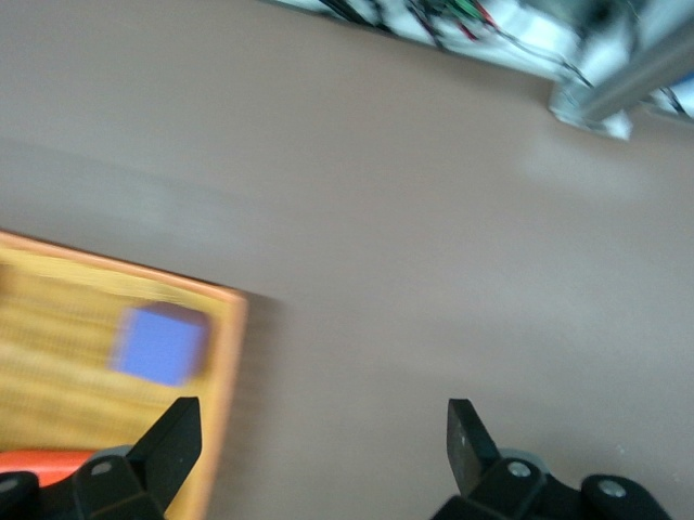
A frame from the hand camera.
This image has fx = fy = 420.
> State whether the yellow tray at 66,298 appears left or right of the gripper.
The yellow tray at 66,298? left.
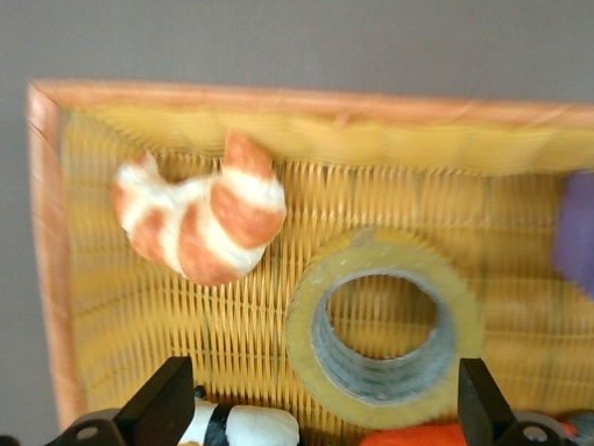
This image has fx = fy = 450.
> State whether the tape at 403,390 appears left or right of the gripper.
The tape at 403,390? right.
